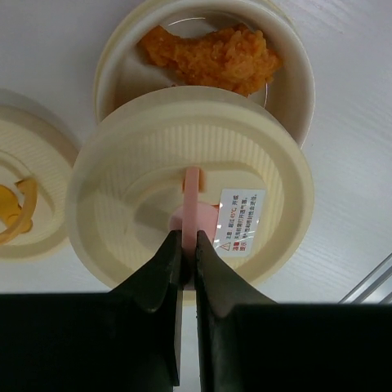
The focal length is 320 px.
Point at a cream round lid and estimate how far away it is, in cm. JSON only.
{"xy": [190, 163], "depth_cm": 13.6}
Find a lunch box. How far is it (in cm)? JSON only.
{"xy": [292, 73], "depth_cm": 16.1}
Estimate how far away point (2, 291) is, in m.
0.278
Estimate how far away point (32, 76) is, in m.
0.190
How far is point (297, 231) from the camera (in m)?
0.156
